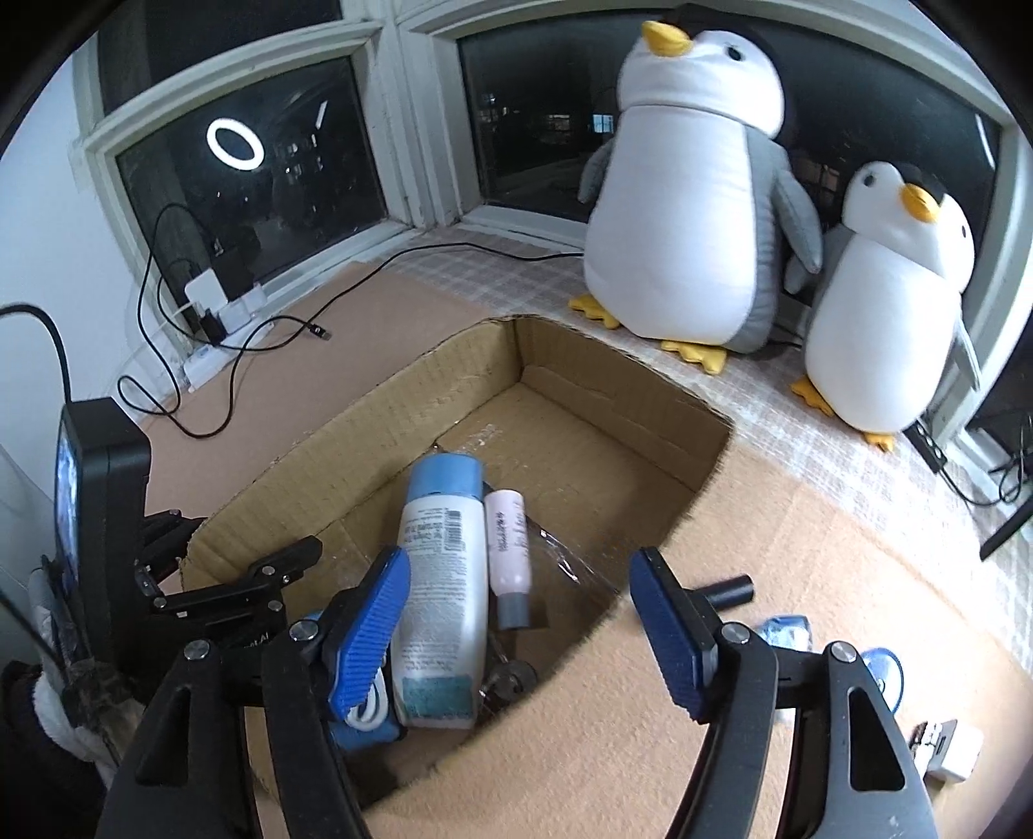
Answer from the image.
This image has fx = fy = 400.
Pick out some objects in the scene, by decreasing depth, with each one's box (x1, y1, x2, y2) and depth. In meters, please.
white power adapter: [212, 283, 268, 334], 0.375 m
white power strip: [183, 323, 272, 392], 0.366 m
white power adapter: [184, 268, 228, 316], 0.348 m
cardboard box: [183, 316, 731, 676], 0.241 m
penguin plush toy: [570, 21, 822, 374], 0.210 m
white lotion bottle: [484, 489, 532, 631], 0.183 m
black cylindrical object: [697, 574, 755, 612], 0.169 m
white lotion bottle: [391, 453, 488, 729], 0.156 m
blue plastic packet: [756, 614, 813, 725], 0.150 m
white coiled cable: [345, 669, 389, 732], 0.132 m

